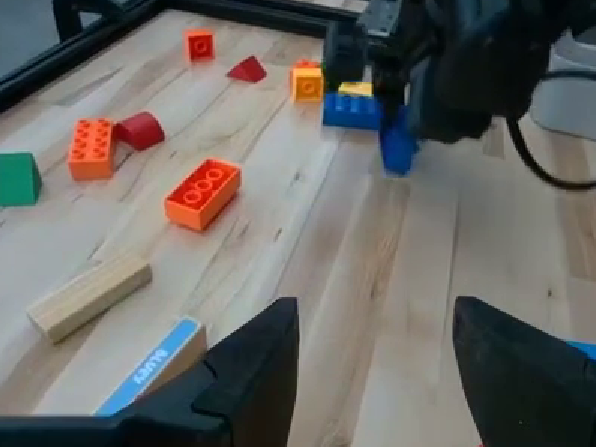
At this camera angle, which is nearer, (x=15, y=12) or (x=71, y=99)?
(x=71, y=99)

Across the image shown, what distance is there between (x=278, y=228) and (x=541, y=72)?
21.7 centimetres

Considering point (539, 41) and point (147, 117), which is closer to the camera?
point (539, 41)

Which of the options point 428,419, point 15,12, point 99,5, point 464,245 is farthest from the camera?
point 15,12

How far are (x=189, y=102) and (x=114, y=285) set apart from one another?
273mm

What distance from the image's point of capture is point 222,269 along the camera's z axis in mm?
359

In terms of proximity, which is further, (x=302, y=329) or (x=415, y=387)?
(x=302, y=329)

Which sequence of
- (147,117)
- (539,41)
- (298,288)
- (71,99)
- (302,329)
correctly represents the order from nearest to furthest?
1. (539,41)
2. (302,329)
3. (298,288)
4. (147,117)
5. (71,99)

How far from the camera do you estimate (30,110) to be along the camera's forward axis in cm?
50.5

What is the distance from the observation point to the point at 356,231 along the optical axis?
1.303 ft

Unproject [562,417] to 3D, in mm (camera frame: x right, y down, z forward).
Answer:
(36, 26, 62)

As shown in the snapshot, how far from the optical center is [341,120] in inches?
20.14

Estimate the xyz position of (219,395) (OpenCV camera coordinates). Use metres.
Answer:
(-0.010, 0.023, 0.064)

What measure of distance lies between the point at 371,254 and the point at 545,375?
0.313 metres

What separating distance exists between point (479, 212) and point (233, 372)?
1.297ft

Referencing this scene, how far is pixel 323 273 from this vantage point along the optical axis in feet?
1.184

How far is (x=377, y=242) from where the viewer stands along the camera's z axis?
38.9 centimetres

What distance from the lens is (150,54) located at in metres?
0.618

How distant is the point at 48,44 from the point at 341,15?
8.187ft

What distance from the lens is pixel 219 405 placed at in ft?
0.202

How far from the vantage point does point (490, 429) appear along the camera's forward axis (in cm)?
8.4

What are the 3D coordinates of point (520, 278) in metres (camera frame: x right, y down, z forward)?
(0.174, 0.043, 0.367)
